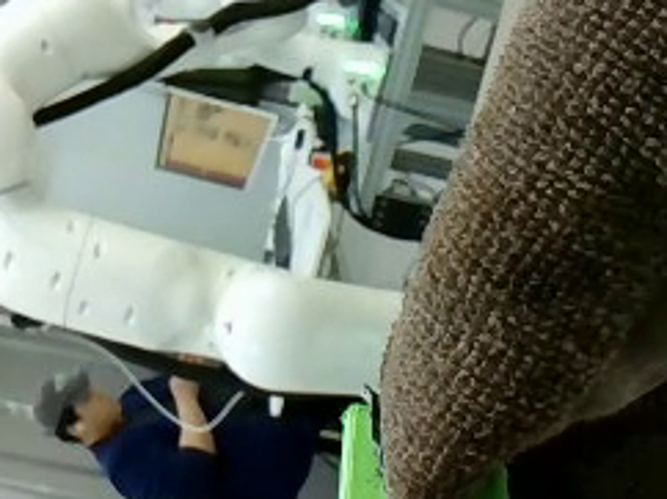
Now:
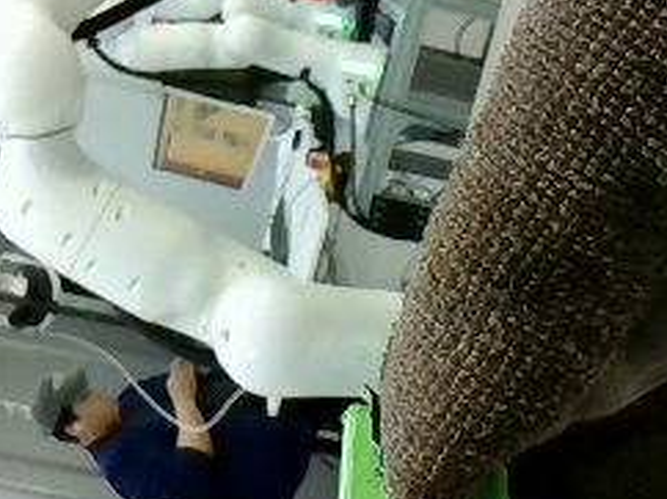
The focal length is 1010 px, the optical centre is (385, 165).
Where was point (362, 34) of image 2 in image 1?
[364, 34]
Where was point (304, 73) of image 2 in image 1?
[306, 72]
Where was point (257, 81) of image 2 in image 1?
[259, 81]
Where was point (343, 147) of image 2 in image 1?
[345, 147]
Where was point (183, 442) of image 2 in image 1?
[185, 442]
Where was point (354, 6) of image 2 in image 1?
[356, 6]
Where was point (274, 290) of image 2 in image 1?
[277, 287]
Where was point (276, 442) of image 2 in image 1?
[279, 442]
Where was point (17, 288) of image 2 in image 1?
hidden
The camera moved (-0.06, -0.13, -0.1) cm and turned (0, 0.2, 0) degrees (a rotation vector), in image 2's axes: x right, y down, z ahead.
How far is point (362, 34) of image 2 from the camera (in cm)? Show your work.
Match in image 1: (364, 34)
Lens distortion: small
With the camera's turn undone = (364, 34) rotated by (0, -0.2, 0) degrees = (360, 34)
Parallax in x = 360 - 362 = -2 px, too small to triangulate
Depth by eye ~ 271.5 cm
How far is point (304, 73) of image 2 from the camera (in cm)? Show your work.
Match in image 1: (306, 72)
Lens distortion: small
With the camera's turn undone = (306, 72) rotated by (0, -0.2, 0) degrees = (302, 72)
Parallax in x = 302 - 304 = -2 px, too small to triangulate
Depth by eye ~ 246.4 cm
